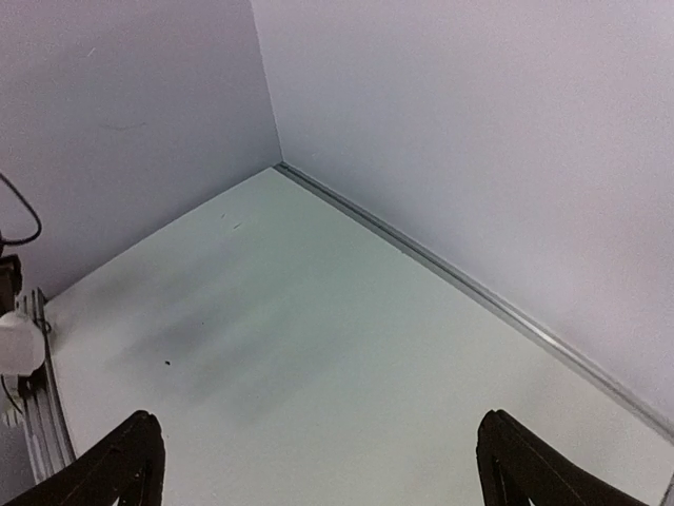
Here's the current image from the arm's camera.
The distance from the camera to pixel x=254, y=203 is 33.2 inches.
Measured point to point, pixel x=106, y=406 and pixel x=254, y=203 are 21.5 inches apart.
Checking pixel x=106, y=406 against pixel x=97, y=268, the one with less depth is pixel x=106, y=406.
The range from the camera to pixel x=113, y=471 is 2.6 inches.
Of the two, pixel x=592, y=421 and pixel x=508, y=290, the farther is pixel x=508, y=290.
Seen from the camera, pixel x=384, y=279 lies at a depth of 25.1 inches.
